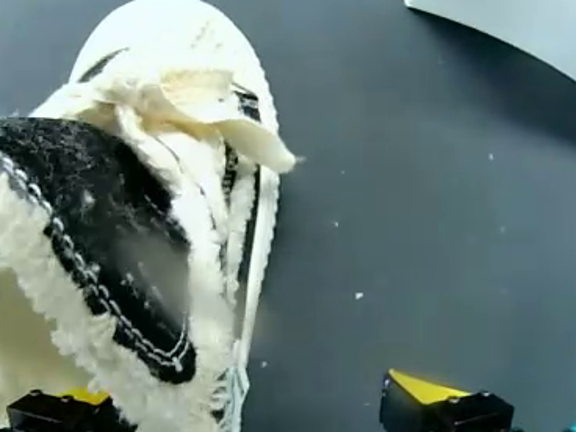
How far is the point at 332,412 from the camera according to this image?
15.8 cm

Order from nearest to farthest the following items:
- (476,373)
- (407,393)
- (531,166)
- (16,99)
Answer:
(407,393), (16,99), (476,373), (531,166)

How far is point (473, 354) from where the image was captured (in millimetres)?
175

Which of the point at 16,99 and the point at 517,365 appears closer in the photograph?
the point at 16,99

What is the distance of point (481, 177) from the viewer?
0.607 ft

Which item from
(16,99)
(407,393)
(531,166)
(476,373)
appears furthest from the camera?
(531,166)

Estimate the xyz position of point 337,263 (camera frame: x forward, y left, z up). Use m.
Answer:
(0.166, -0.025, -0.024)

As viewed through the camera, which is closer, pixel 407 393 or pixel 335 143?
pixel 407 393

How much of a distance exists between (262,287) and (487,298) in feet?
0.469

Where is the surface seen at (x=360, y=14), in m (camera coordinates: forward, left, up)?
(0.183, -0.048, 0.131)

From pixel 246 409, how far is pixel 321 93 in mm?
174

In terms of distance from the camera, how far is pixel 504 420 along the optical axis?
6.1 centimetres

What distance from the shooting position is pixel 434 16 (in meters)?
0.193

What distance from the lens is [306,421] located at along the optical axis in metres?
0.156

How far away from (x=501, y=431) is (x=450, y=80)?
200mm

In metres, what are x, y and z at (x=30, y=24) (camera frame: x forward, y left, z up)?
(0.151, 0.173, 0.146)

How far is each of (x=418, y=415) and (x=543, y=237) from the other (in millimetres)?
197

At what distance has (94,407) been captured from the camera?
0.067m

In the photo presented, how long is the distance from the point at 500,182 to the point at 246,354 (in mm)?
190

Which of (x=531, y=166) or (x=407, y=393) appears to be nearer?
(x=407, y=393)

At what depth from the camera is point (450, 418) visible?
65mm

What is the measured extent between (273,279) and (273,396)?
63 millimetres

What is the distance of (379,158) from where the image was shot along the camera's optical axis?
0.174 meters
